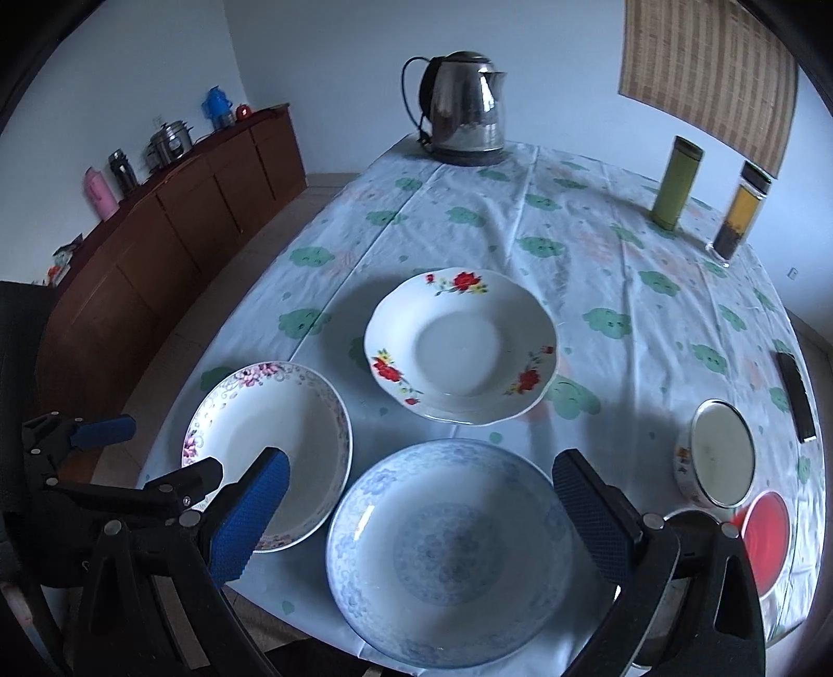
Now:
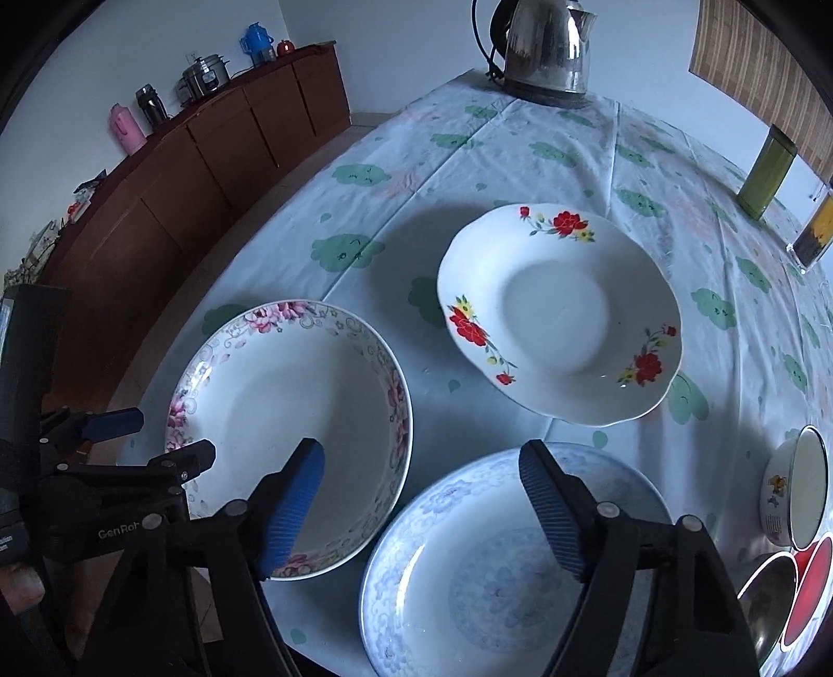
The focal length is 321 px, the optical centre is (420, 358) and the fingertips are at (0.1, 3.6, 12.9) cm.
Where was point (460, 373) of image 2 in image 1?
[388, 402]
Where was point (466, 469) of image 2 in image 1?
[387, 460]
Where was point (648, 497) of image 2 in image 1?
[532, 473]
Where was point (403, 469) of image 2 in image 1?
[347, 466]
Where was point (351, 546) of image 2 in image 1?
[318, 521]
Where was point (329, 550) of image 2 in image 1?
[305, 527]
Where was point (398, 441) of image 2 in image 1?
[344, 449]
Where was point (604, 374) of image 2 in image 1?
[496, 389]
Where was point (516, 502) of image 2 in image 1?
[432, 485]
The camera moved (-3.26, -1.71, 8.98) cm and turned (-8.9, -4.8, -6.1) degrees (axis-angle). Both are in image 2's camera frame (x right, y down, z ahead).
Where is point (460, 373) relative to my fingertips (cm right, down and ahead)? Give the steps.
Match in image 1: (388, 402)
Lens distortion: small
With the camera's turn undone = (388, 402) rotated by (8.9, 4.8, 6.1) degrees = (413, 350)
Parallax in x = 413 - 460 = -47 px
Pixels from centre = 413 - 420 = -7 px
Depth = (focal length * move right - pixels from centre * move ahead) / parallax = (321 * (-3.26) - (-7) * 8.98) / (-47) = (-1046.46 - (-62.86)) / (-47) = -983.6 / (-47) = 20.9 cm
Right of the camera = (x - centre x) * depth / focal length = (460 - 420) * 20.9 / 321 = 2.6 cm
Down from the camera = (y - centre y) * depth / focal length = (373 - 358) * 20.9 / 321 = 1.0 cm
Offset = (right, down, depth) - fingertips = (2.6, 1.0, 20.9) - (0.1, 3.6, 12.9) = (2.5, -2.6, 8.0) cm
If I closed now, would that point be between the fingertips? no
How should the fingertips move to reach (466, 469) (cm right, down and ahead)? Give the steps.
Match in image 1: (387, 460)
Lens distortion: small
With the camera's turn undone = (387, 460) rotated by (8.9, 4.8, 6.1) degrees = (407, 404)
Parallax in y = 404 - 469 = -65 px
Pixels from centre = 404 - 358 = 46 px
Depth = (focal length * move down - pixels from centre * move ahead) / parallax = (321 * (-1.71) - 46 * 8.98) / (-65) = (-548.91 - 413.08) / (-65) = -961.99 / (-65) = 14.8 cm
Right of the camera ≈ 2.2 cm
Down from the camera ≈ 5.4 cm
Offset = (right, down, depth) - fingertips = (2.2, 5.4, 14.8) - (0.1, 3.6, 12.9) = (2.1, 1.8, 1.9) cm
If I closed now, would that point be between the fingertips? no
